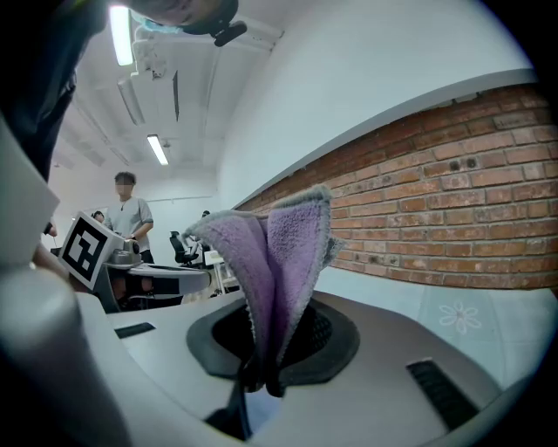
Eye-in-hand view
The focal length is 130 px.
[request] Checking: how far is point (174,174) from my camera right now?
A. 170.1 cm B. 307.7 cm
[reply] B
[request] Can you estimate how far point (174,174) is from point (207,258)?
A. 646.1 cm B. 82.4 cm C. 163.7 cm D. 325.2 cm
[reply] D
[request] what is distance of point (349,221) to the camera
A. 64.5 cm B. 119.8 cm
[reply] A
[request] Please tell me the depth of point (326,125) as seen from the camera.
A. 95.3 cm B. 52.6 cm
[reply] B
